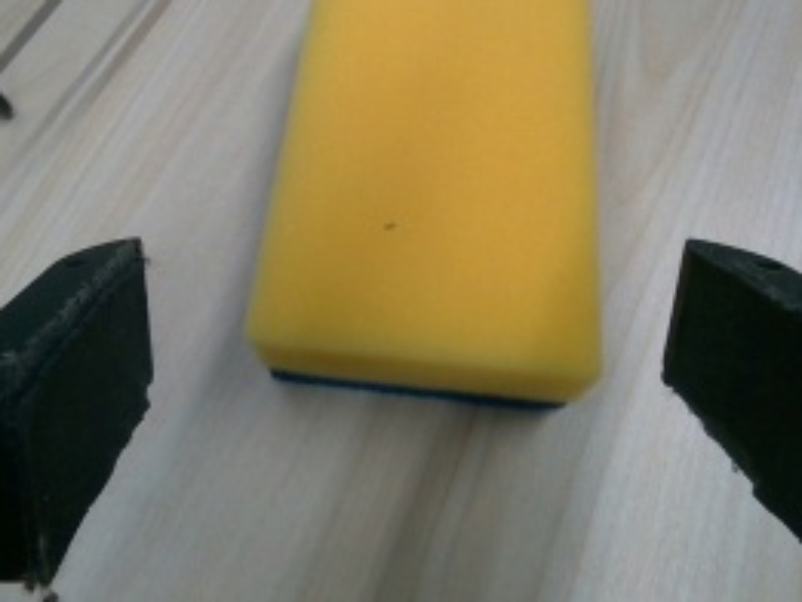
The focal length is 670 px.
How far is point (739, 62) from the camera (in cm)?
19.3
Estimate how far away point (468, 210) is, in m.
0.14
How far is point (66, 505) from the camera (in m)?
0.07
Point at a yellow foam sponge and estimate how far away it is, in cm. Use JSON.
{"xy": [425, 293], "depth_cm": 13.2}
